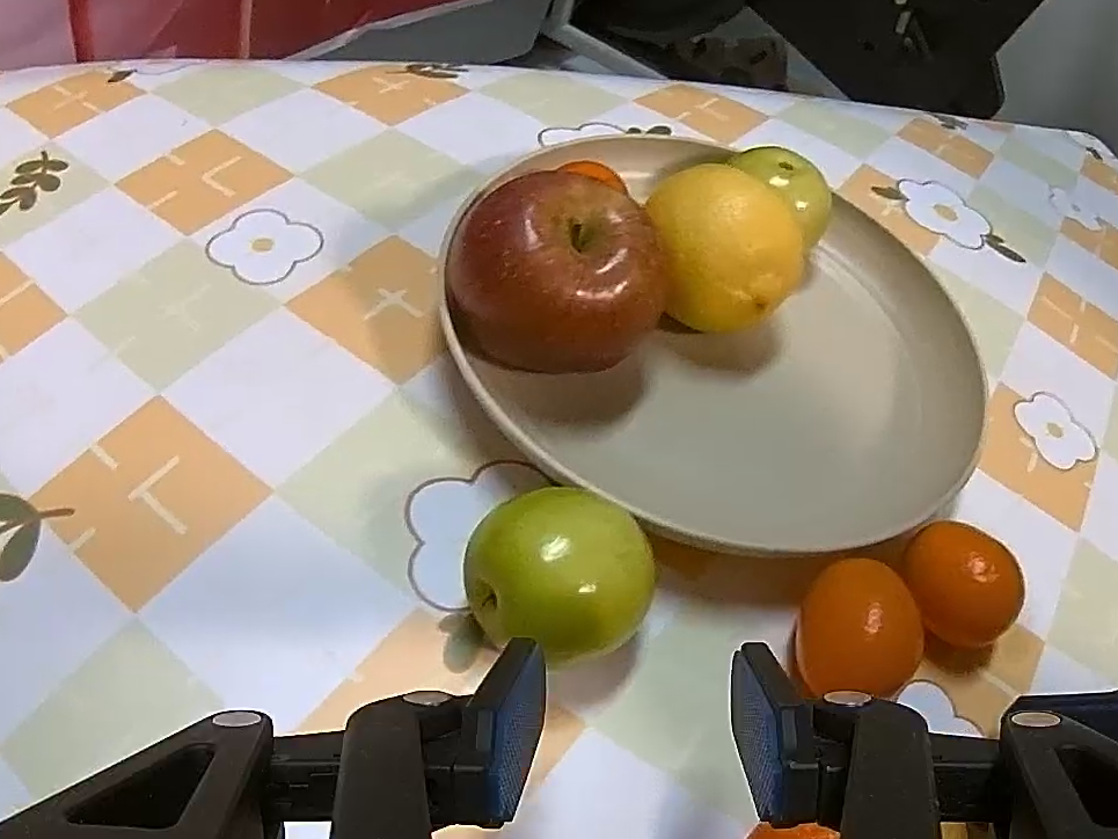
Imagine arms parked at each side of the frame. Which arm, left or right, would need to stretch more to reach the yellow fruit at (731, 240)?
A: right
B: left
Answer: B
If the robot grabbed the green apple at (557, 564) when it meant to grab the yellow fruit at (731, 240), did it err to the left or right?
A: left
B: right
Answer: A
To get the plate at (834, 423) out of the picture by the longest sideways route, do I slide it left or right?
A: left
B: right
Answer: A
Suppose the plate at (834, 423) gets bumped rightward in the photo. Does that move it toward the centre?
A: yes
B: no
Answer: B
